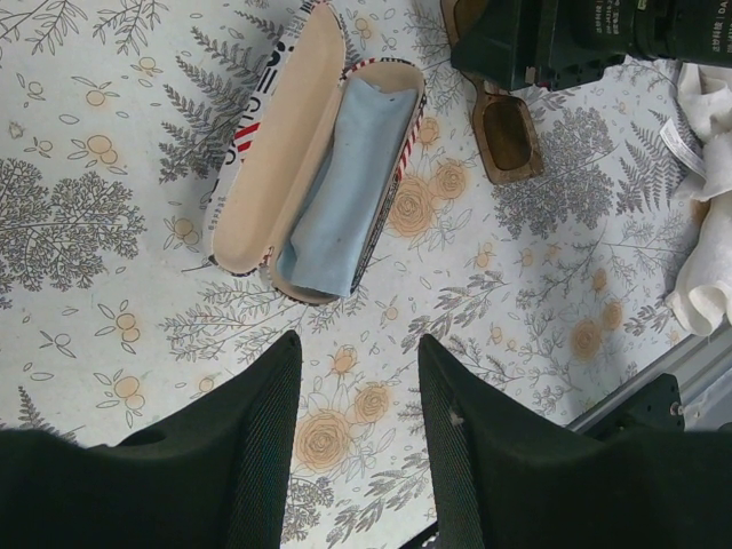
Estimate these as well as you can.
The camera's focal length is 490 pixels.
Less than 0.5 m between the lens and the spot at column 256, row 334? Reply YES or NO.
YES
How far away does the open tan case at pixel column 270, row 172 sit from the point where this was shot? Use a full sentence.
The open tan case at pixel column 270, row 172 is at a depth of 0.296 m.
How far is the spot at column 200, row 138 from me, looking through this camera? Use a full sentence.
The spot at column 200, row 138 has a depth from the camera of 0.284 m.
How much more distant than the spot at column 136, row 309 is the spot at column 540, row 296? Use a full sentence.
The range offset of the spot at column 540, row 296 beyond the spot at column 136, row 309 is 0.141 m.
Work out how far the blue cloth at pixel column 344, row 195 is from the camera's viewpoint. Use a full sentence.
Along the camera's viewing axis, the blue cloth at pixel column 344, row 195 is 0.291 m out.
